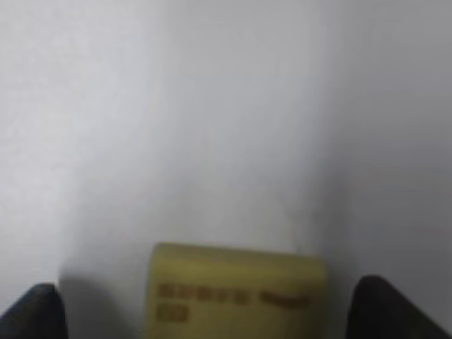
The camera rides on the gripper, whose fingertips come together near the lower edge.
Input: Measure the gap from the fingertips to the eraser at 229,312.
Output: 1.3 cm.
